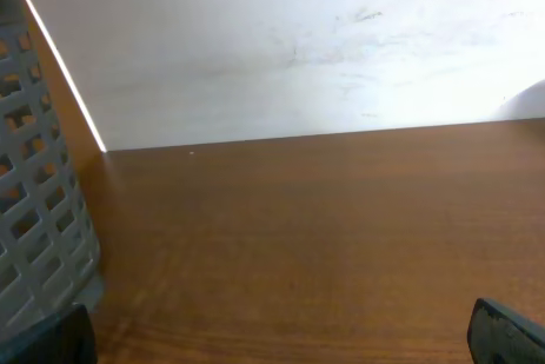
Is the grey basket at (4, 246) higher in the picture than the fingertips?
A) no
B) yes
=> B) yes
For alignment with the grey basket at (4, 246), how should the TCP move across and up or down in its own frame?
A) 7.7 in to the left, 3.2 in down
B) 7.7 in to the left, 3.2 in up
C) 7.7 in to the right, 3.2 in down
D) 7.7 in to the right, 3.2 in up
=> A) 7.7 in to the left, 3.2 in down
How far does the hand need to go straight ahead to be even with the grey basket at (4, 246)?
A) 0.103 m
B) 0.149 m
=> B) 0.149 m
